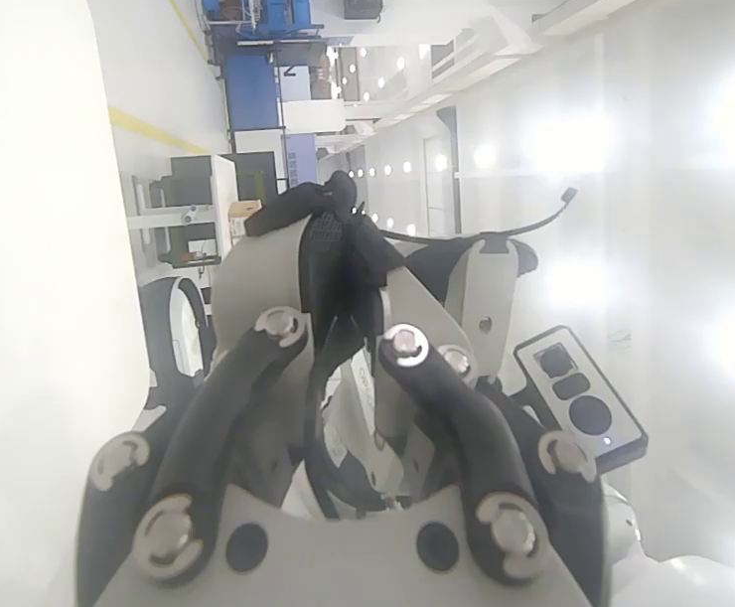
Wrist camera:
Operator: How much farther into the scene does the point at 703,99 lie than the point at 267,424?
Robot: Roughly 3.58 m.
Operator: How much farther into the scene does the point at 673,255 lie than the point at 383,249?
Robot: Roughly 4.06 m.
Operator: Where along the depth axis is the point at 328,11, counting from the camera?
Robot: Roughly 5.16 m.
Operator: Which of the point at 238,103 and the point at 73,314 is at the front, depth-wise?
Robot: The point at 73,314.
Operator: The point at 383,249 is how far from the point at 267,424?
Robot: Roughly 0.05 m.
